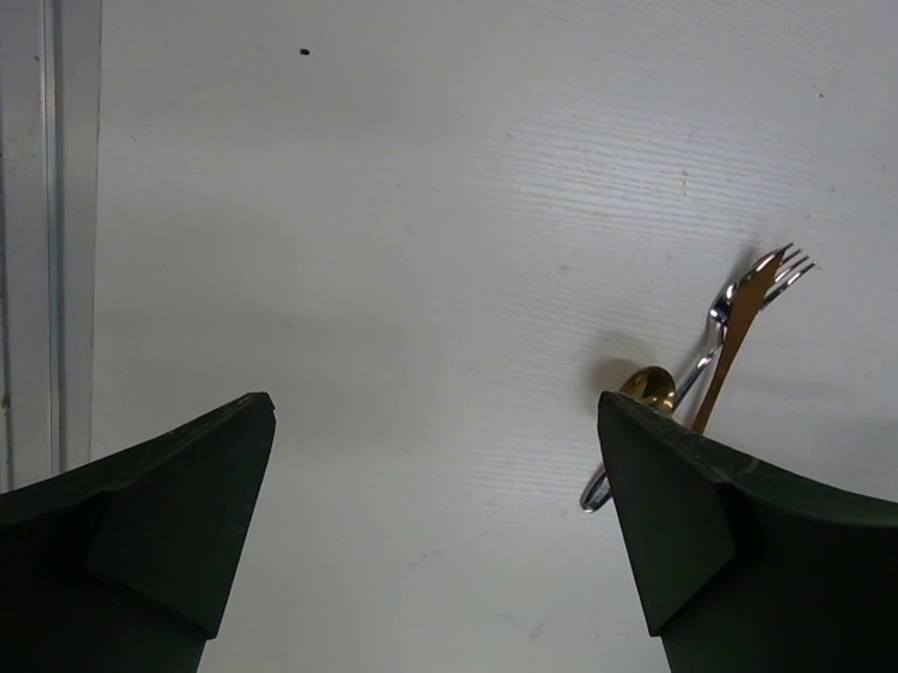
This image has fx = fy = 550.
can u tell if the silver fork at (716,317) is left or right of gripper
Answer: right
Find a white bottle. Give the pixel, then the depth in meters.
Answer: can't see any white bottle
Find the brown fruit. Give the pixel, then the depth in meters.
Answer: no brown fruit in view
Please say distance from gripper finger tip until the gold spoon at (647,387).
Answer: 0.194 m
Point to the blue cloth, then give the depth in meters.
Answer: not found
